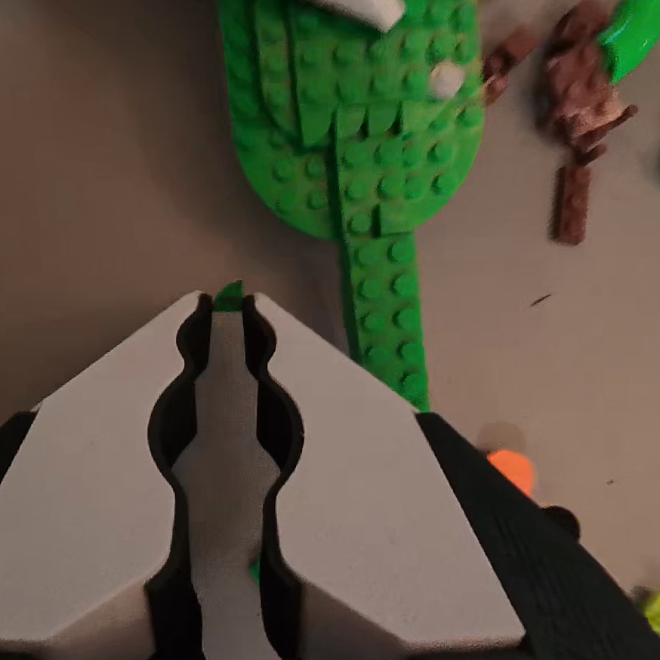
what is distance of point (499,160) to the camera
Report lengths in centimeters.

Approx. 20.5 centimeters.

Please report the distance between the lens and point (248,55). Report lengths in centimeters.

Approx. 15.3 centimeters.

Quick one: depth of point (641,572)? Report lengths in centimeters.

Approx. 19.6 centimeters.

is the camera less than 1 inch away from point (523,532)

No.

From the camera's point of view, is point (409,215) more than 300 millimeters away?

No.

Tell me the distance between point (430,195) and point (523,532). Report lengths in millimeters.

Approx. 105 millimeters.

